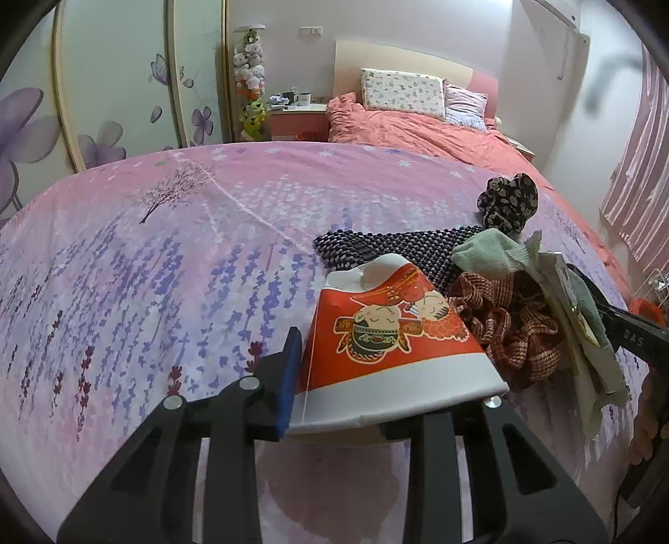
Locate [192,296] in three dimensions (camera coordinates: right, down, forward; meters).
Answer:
(-0.096, 0.016, 0.156)

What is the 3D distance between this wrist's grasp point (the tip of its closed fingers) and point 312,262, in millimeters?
71

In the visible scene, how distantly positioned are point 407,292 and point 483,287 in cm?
7.1

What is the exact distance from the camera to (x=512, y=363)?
3.83 inches

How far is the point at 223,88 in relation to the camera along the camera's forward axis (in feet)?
5.003

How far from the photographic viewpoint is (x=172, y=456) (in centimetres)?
4.3

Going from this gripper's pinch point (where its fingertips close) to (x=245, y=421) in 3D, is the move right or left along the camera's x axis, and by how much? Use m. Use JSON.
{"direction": "left", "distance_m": 0.023}

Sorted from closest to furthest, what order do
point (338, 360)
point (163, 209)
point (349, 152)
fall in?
1. point (338, 360)
2. point (163, 209)
3. point (349, 152)

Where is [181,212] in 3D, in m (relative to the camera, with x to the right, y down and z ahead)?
(-0.151, -0.060, 0.220)

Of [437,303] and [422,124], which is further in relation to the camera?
[422,124]

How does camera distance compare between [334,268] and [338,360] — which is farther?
[334,268]

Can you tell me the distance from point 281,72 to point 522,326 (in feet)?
7.356

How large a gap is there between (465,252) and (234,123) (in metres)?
2.275

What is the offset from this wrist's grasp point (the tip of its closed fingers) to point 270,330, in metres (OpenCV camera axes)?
(-0.037, -0.001, 0.015)

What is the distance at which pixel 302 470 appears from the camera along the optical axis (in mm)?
94

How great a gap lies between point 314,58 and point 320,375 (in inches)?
87.65

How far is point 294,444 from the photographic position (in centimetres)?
10.3

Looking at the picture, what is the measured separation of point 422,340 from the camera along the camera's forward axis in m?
0.078

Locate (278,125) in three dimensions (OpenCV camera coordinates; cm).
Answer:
(-40.7, -109.6, 165.1)

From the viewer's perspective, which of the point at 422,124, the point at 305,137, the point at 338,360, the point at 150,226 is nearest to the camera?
the point at 338,360

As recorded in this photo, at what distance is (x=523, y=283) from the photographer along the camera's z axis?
0.133 meters

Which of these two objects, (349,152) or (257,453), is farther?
(349,152)

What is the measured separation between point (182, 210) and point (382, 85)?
74.58 inches

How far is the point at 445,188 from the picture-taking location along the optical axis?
28.3 centimetres

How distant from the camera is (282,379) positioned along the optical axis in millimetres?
76

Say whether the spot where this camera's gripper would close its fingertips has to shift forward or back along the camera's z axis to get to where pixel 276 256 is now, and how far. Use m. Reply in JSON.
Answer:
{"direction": "forward", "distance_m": 0.056}

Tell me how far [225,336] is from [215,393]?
0.119 ft
